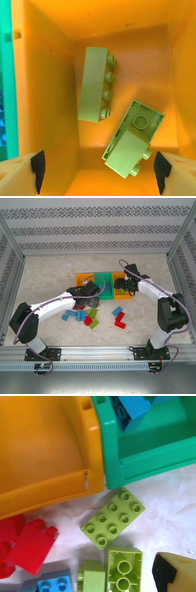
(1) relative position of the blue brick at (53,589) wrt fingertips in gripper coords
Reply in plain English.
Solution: 19 mm to the left, 84 mm down and 44 mm forward from the fingertips.
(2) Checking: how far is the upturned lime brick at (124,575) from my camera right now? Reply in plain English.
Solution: 168 mm.
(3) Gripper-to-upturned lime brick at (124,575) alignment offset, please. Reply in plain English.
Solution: 49 mm to the right and 71 mm down, then it's aligned.
